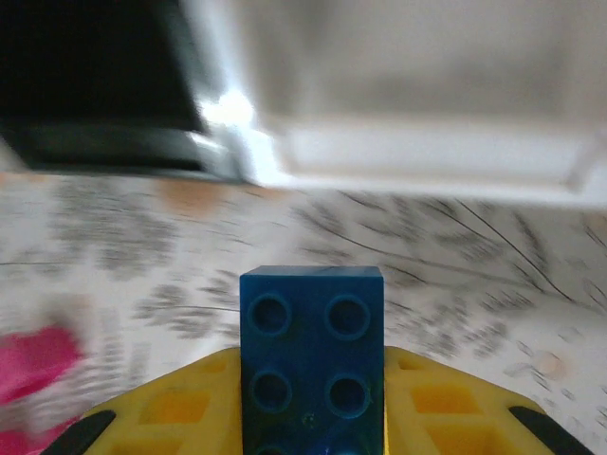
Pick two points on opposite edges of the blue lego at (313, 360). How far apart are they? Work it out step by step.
True size ≈ 3.1 cm
Endpoints: (241, 360), (383, 360)
Apparent size = 383 - 241 = 142 px
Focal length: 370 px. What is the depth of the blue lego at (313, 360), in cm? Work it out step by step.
Depth = focal length × true size / apparent size = 370 × 3.1 / 142 = 8.1 cm
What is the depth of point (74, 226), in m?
0.205
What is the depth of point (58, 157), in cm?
16.6
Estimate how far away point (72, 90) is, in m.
0.163
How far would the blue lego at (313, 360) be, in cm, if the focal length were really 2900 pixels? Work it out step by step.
Depth = focal length × true size / apparent size = 2900 × 3.1 / 142 = 63.3 cm
